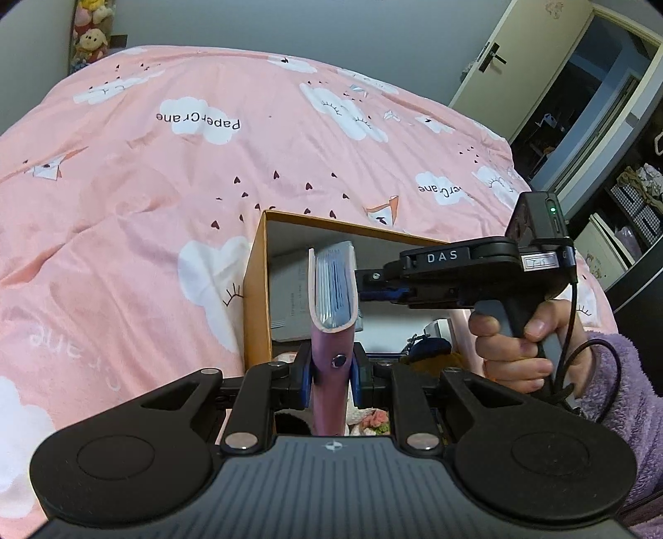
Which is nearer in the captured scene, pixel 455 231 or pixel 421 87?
pixel 455 231

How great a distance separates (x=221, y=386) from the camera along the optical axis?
0.296 feet

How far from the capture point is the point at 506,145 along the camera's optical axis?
1135 millimetres

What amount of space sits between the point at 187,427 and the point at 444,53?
2.29 metres

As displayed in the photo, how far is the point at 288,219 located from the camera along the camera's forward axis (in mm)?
255

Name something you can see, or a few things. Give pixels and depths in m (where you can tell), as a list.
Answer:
- pink card holder (332, 290): 0.109 m
- pink cloud-print duvet (166, 185): 0.365 m
- grey packet (291, 298): 0.283 m
- open door (538, 83): 1.684 m
- orange cardboard box (253, 290)

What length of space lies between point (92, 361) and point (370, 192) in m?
0.46

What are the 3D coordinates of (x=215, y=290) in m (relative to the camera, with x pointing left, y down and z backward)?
(0.112, 0.013, -0.282)

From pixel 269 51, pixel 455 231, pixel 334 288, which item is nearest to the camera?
pixel 334 288

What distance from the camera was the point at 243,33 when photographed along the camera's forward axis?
4.336 ft

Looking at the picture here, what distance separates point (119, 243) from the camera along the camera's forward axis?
25.4 cm

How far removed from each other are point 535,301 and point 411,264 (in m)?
0.10

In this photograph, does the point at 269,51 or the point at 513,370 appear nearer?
the point at 513,370

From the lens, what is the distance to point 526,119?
1986 millimetres

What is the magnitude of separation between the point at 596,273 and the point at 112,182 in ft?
8.21

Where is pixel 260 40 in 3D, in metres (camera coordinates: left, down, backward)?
(0.419, -1.384, -1.382)

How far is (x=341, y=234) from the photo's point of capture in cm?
28.1

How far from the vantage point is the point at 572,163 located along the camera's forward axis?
2.32 metres
